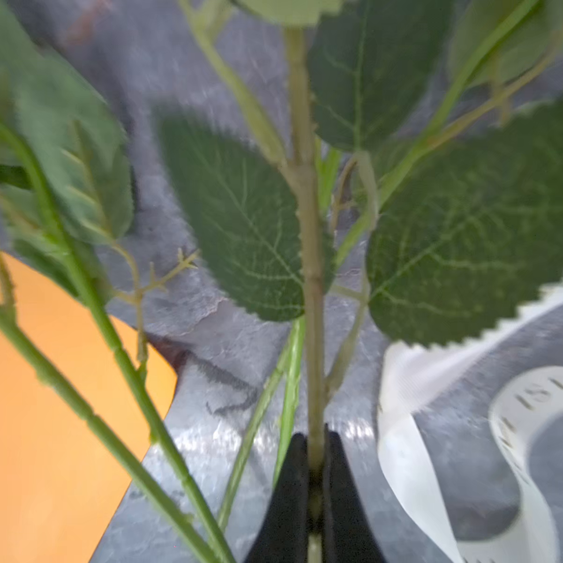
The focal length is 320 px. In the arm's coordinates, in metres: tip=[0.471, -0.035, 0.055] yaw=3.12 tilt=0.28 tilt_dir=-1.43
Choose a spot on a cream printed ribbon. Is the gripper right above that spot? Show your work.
Cream printed ribbon: pixel (538, 415)
Where the gripper would land: (312, 366)
Error right in the image ~ 0.088 m
Error up in the image ~ -0.007 m
Image right, in the arm's axes = (cos(yaw), sin(yaw)) = (cos(3.12), sin(3.12)) = (-1.000, 0.022)
Image up, in the arm's axes = (-sin(yaw), cos(yaw)) = (-0.022, -1.000)
Move = error right * image right + error up * image up = 0.088 * (-1.000, 0.022) + (-0.007) * (-0.022, -1.000) = (-0.088, 0.009) m
New position = tip + move = (0.471, -0.035) + (-0.088, 0.009) = (0.383, -0.026) m
Distance to move = sqrt((-0.088)**2 + 0.009**2) = 0.088 m
Lined up (within 0.02 m)? 0.088 >= 0.02, so no
